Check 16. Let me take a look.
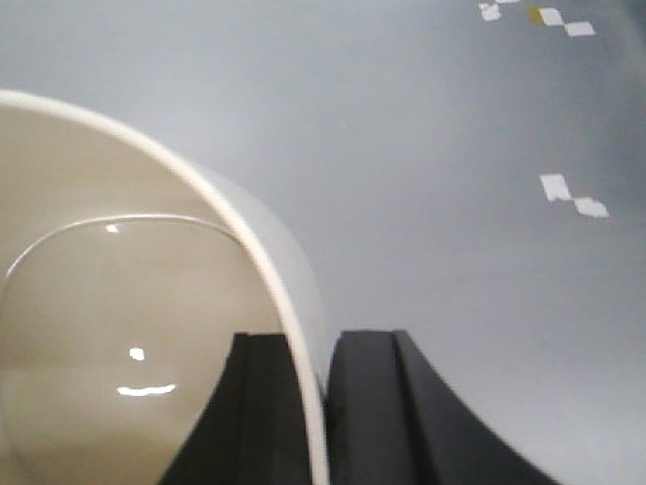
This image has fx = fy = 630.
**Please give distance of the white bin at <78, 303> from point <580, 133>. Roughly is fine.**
1.5 m

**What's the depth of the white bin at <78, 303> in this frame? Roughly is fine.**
0.2 m

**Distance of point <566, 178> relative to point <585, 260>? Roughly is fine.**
0.2 m

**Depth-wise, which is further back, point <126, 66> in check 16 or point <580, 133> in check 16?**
point <580, 133> in check 16

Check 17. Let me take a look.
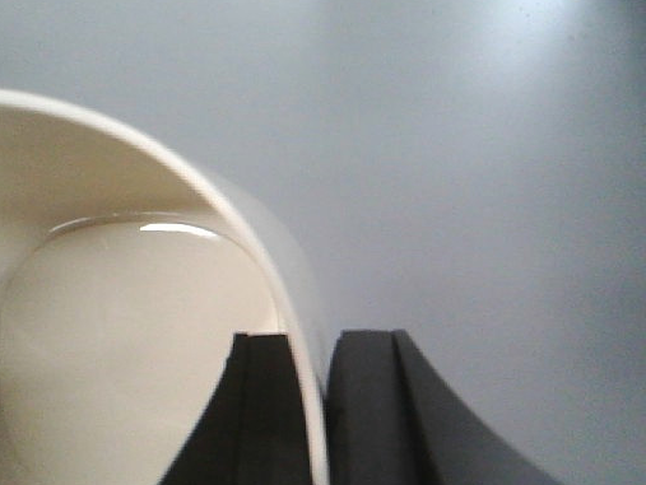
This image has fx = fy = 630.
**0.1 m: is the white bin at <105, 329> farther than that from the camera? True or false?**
true

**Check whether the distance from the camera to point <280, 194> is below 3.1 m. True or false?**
true

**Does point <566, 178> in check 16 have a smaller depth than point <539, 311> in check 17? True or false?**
false

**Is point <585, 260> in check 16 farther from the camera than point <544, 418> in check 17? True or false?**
true

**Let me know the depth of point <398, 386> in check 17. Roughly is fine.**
0.1 m

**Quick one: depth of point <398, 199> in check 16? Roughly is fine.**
1.3 m

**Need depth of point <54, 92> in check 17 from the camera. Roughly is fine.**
1.6 m

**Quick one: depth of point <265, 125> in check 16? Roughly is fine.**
1.2 m

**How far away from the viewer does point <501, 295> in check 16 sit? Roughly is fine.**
1.3 m

